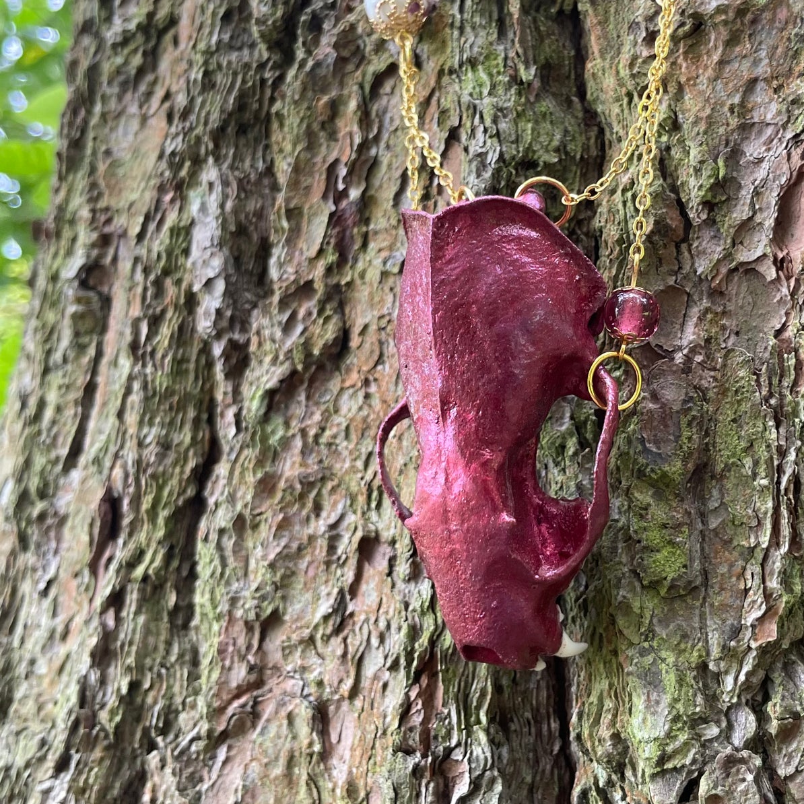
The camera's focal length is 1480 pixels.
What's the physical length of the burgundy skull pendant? 0.064 m
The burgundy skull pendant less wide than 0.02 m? no
